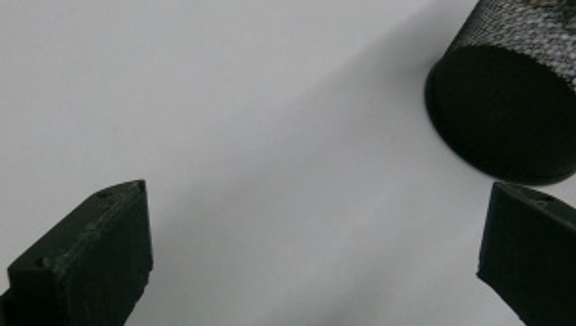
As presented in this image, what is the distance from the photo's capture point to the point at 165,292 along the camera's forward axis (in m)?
0.15

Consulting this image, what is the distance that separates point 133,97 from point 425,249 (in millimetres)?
149

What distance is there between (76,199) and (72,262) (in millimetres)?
118

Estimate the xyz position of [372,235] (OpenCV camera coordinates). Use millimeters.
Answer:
(35, 31, 173)

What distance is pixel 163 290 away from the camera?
151 millimetres

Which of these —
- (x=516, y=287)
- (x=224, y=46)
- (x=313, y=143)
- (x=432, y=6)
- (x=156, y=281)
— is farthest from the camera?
(x=432, y=6)

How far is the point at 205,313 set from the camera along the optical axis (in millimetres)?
149

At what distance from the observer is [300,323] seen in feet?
0.49

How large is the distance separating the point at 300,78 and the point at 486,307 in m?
0.14

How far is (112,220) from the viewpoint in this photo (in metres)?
0.07

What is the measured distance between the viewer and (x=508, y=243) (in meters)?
0.08

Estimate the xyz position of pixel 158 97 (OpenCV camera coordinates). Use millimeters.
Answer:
(-62, -31, 196)

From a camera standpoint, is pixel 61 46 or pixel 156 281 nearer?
pixel 156 281

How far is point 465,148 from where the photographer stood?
197 millimetres

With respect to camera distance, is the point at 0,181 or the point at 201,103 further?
the point at 201,103

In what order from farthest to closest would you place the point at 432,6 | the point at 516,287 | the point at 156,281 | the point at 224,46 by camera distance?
the point at 432,6, the point at 224,46, the point at 156,281, the point at 516,287

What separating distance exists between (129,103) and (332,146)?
0.10m

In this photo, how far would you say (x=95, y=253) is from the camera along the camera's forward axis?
66 millimetres

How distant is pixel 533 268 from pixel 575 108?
0.12 meters

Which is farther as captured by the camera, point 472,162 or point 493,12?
point 472,162

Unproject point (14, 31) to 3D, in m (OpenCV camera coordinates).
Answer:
(-0.141, -0.068, 0.208)

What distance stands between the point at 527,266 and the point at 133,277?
0.248 ft

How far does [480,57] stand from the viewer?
0.591ft
